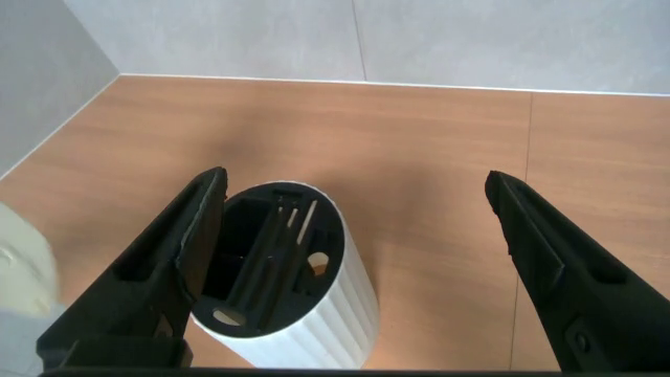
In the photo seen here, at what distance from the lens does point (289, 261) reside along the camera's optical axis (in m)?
0.30

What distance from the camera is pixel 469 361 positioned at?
1.288 ft

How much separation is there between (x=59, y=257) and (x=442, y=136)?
2.496ft

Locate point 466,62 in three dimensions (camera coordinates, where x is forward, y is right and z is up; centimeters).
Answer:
(63.2, 24.8, 23.4)

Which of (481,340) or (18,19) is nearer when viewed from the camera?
(481,340)

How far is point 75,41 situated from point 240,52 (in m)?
0.49

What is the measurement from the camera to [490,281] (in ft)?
1.47

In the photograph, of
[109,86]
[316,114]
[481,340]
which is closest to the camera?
[481,340]

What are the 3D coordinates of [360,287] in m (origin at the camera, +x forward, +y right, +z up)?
(0.341, 0.028, -0.099)

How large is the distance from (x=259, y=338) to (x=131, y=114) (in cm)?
91.3

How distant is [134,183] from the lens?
0.75m

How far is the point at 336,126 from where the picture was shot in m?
0.72

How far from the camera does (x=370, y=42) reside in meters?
0.67

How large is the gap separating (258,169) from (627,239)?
0.60 m

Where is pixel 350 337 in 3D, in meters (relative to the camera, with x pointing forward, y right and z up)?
(0.331, 0.017, -0.145)

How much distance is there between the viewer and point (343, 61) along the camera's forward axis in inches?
28.56

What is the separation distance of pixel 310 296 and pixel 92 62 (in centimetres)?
105.5

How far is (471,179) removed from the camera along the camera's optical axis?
1.842 ft

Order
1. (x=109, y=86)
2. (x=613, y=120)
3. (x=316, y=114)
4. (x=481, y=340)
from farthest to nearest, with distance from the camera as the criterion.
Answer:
(x=109, y=86), (x=316, y=114), (x=613, y=120), (x=481, y=340)

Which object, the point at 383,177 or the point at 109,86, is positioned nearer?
the point at 383,177

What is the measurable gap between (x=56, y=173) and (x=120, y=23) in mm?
414

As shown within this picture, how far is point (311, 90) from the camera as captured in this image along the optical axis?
2.617 feet

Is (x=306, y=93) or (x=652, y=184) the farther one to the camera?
(x=306, y=93)
